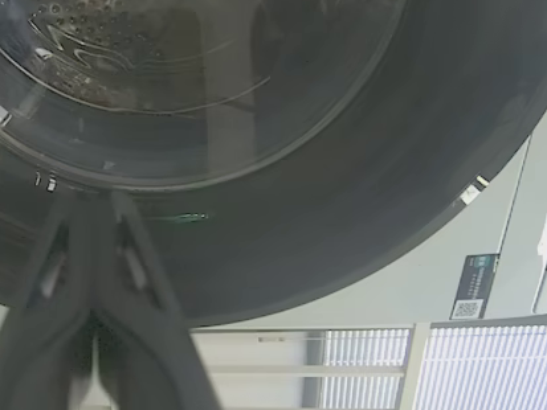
From where the picture was taken, the surface at 435,229 is about forty-two centimetres away.
The distance from the camera to the surface at 317,159 is forty centimetres.
From the viewpoint of this photo, the surface at 335,36 is thirty-eight centimetres away.
Along the camera's viewing axis, the surface at 68,167 is forty-one centimetres out.
